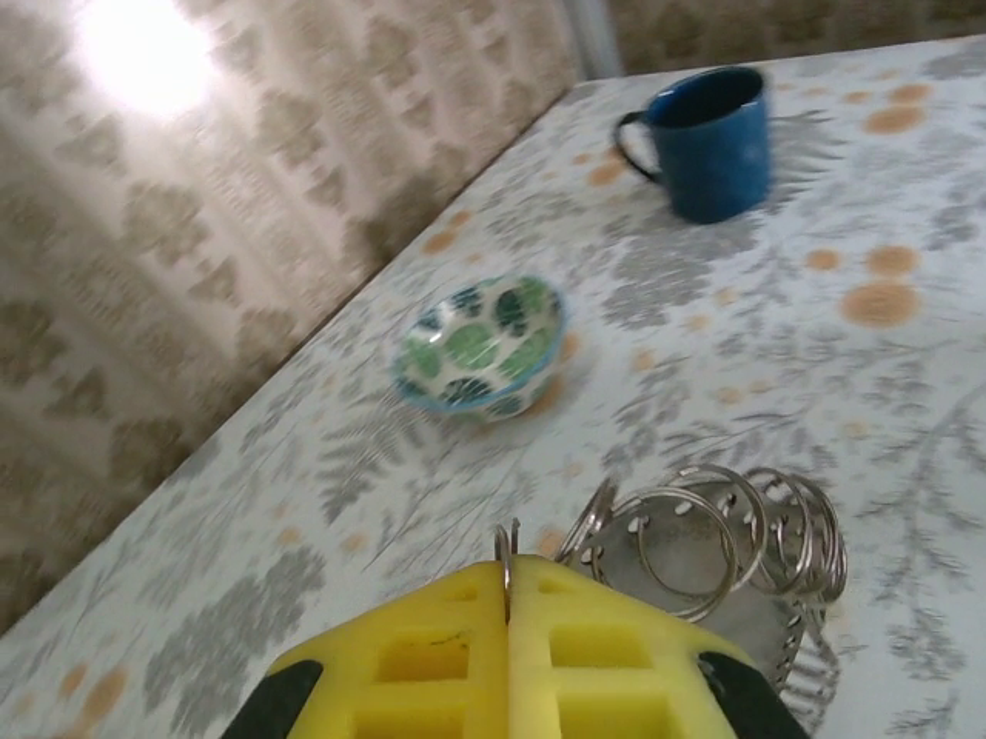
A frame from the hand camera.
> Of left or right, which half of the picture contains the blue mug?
right
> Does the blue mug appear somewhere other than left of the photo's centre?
yes
